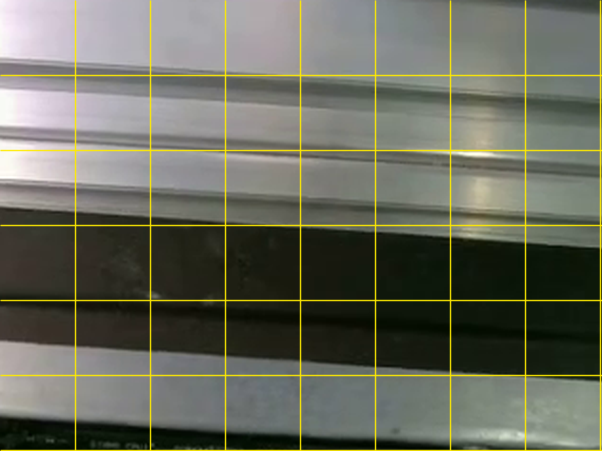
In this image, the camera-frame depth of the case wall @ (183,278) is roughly 6.5 centimeters.
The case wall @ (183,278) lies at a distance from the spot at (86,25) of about 20.6 centimeters.
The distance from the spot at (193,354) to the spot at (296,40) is 20.6 centimeters.
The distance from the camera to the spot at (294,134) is 25.5 centimeters.
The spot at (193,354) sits 6.6 centimeters from the camera.
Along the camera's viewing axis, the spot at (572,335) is 7.0 centimeters out.
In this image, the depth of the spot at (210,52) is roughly 25.4 centimeters.
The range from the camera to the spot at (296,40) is 25.8 centimeters.
